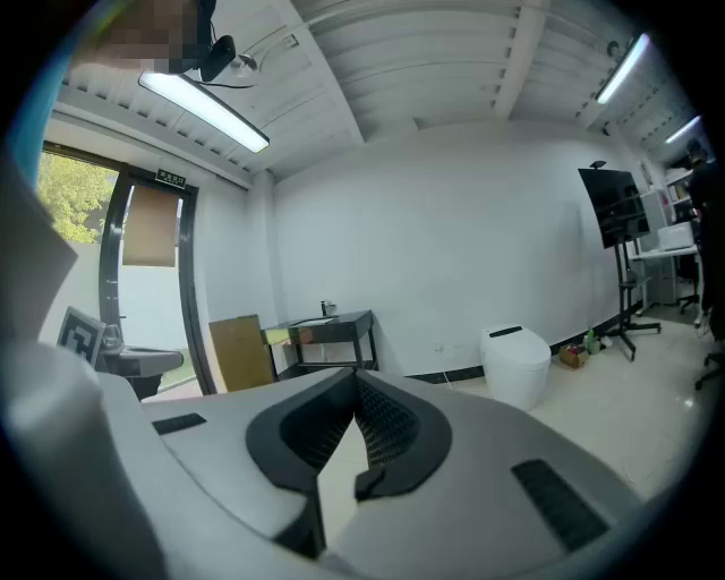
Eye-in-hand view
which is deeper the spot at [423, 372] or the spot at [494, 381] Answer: the spot at [423, 372]
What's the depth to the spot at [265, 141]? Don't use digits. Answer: one hundred fifteen centimetres
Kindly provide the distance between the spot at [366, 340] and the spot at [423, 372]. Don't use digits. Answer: sixty-seven centimetres
